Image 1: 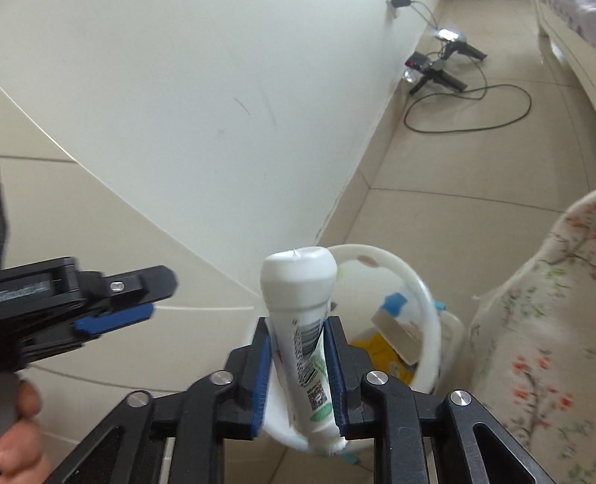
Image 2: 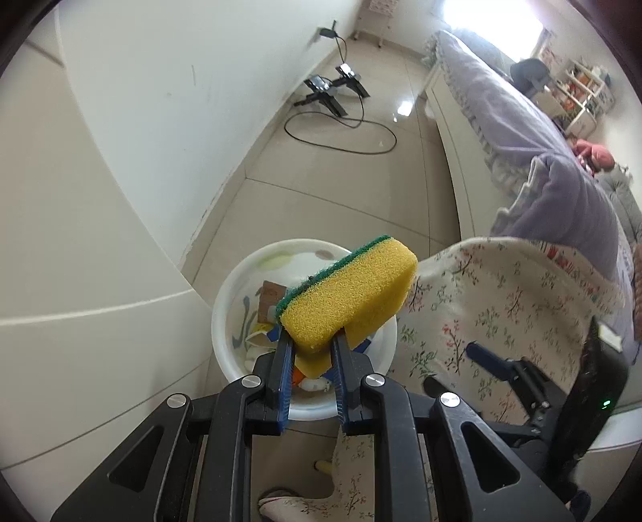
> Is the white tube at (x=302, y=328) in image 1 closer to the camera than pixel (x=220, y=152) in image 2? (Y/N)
Y
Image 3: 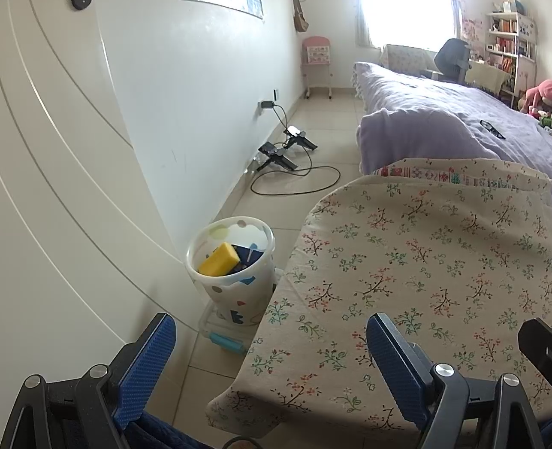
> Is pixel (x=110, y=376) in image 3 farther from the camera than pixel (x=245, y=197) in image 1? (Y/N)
N
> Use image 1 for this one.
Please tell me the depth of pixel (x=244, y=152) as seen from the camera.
418 millimetres
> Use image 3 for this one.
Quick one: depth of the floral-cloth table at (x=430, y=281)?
392 millimetres
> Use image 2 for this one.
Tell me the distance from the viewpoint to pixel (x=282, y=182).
706 millimetres
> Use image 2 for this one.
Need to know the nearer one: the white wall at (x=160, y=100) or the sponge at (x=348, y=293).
the sponge
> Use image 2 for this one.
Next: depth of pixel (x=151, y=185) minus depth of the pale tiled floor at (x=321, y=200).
-413 millimetres
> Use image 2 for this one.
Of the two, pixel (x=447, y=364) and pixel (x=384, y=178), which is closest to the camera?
pixel (x=447, y=364)
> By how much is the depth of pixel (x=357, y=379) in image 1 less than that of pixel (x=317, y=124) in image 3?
2010 millimetres
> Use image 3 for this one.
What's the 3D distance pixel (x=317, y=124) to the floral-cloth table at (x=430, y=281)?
1929 millimetres
